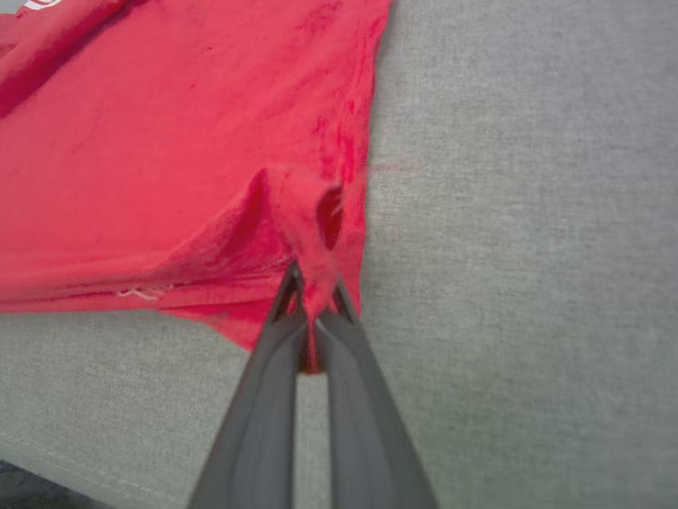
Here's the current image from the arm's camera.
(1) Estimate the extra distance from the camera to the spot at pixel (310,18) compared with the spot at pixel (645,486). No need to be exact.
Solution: The spot at pixel (310,18) is farther by 9 centimetres.
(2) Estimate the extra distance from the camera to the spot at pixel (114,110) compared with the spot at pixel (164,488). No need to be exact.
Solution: The spot at pixel (114,110) is farther by 7 centimetres.
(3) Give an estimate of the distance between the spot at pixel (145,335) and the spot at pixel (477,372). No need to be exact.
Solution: ~14 centimetres
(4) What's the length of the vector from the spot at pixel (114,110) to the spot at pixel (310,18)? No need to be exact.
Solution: About 14 centimetres.
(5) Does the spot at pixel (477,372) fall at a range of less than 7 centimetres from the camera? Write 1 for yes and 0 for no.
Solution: 0
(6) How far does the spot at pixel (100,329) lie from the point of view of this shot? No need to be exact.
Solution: 15 centimetres, roughly.
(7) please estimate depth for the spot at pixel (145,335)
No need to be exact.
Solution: Roughly 15 centimetres from the viewpoint.
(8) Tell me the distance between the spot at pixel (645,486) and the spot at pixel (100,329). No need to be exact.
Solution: Roughly 22 centimetres.
